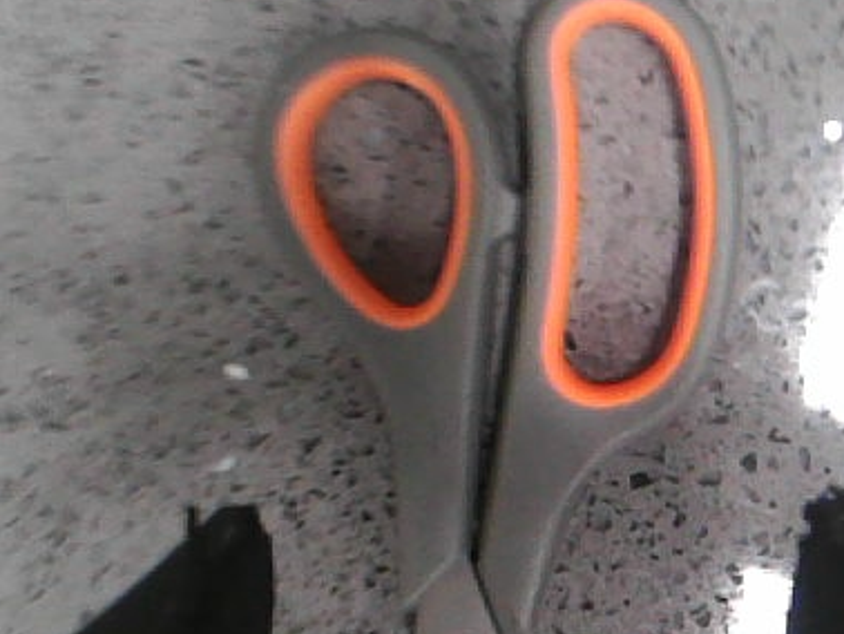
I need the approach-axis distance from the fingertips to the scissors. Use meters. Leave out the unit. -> 0.063
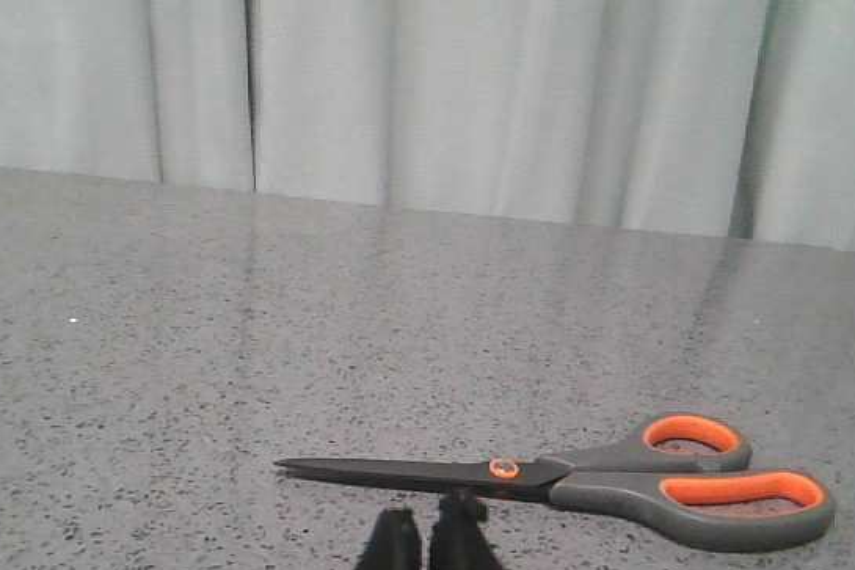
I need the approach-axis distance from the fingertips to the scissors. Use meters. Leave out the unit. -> 0.146
